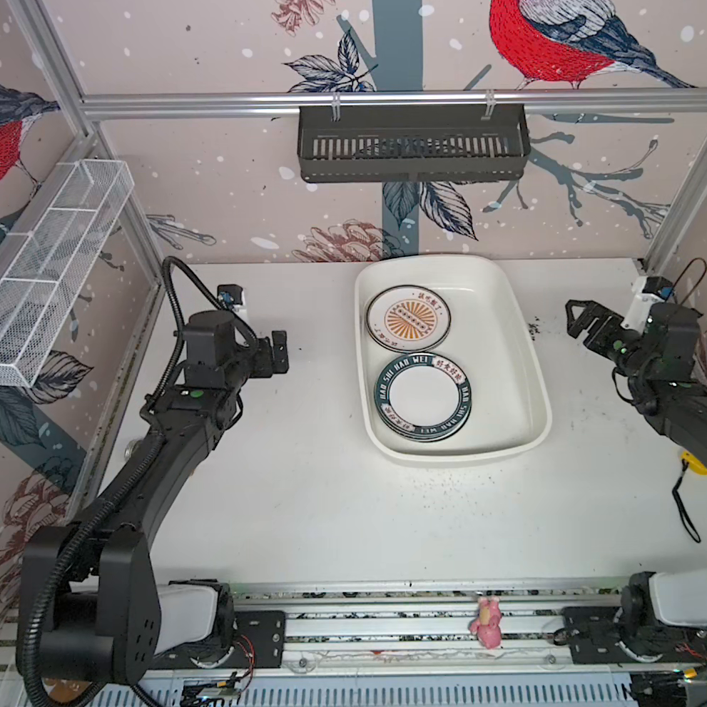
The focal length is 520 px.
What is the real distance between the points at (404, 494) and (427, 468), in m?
0.063
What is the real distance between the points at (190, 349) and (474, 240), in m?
0.778
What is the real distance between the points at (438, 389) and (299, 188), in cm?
52.1
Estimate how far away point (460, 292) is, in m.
1.186
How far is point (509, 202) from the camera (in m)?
1.154
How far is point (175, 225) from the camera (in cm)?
119.0
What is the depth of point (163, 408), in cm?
60.2
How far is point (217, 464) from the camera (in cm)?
92.6
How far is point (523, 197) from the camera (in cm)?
114.7
